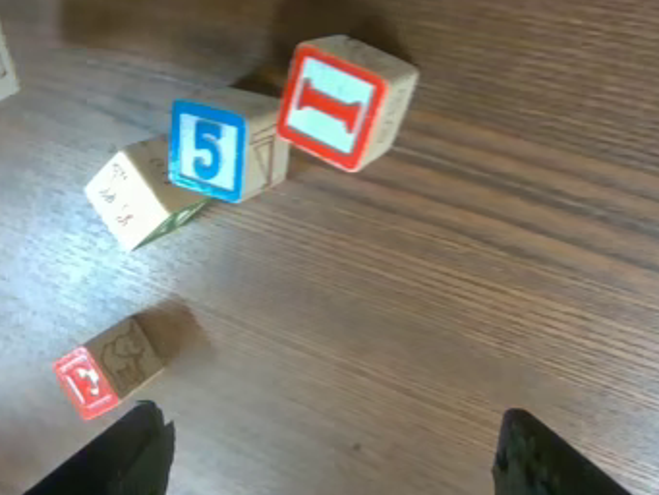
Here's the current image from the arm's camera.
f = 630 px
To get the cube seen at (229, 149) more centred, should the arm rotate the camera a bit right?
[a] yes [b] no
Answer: [b] no
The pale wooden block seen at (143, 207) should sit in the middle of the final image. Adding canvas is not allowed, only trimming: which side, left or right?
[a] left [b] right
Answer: [b] right
